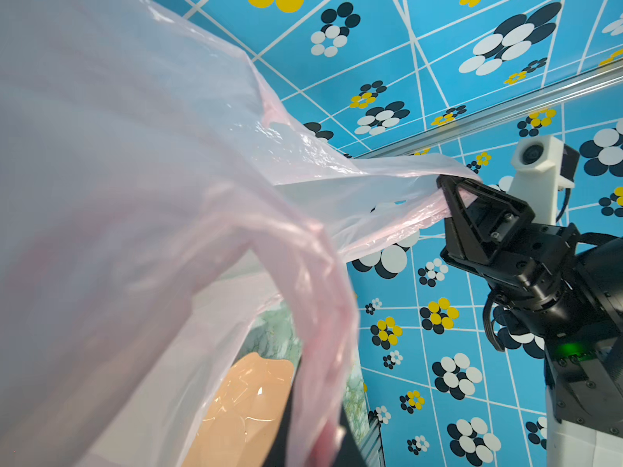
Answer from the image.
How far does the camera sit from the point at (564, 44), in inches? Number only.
16.7
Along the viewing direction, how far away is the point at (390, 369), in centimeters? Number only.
79.4
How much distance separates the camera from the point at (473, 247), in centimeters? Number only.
23.6
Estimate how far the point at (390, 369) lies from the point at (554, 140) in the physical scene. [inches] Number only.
28.1
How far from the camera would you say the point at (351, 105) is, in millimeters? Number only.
521
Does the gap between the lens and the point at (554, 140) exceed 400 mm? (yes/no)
no
